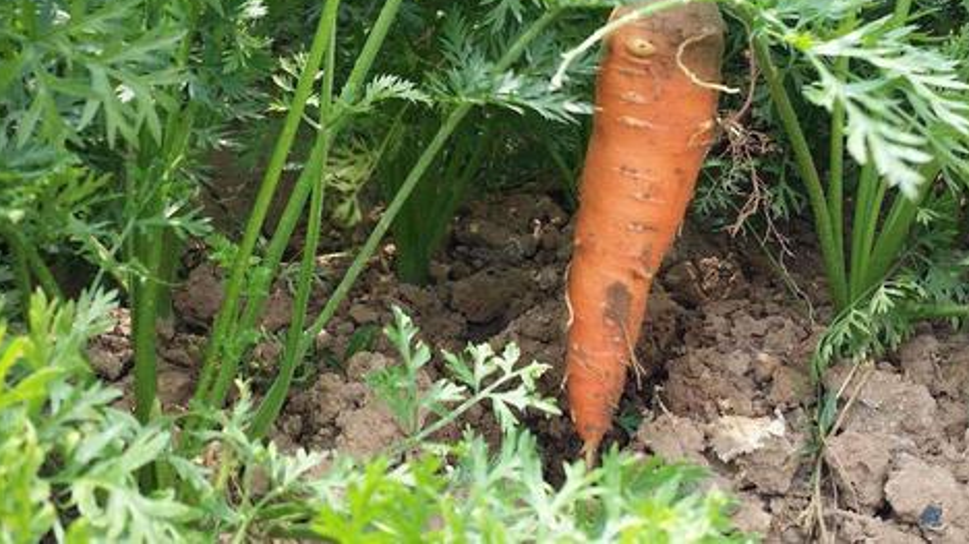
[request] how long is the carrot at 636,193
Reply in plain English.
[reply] The overall length of the carrot at 636,193 works out to 19.4 cm.
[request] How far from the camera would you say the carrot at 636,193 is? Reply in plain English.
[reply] From the lens, the carrot at 636,193 is about 102.1 cm away.
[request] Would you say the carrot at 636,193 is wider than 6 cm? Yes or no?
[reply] no
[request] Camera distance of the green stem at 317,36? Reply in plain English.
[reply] The green stem at 317,36 sits 89.2 cm from the camera.
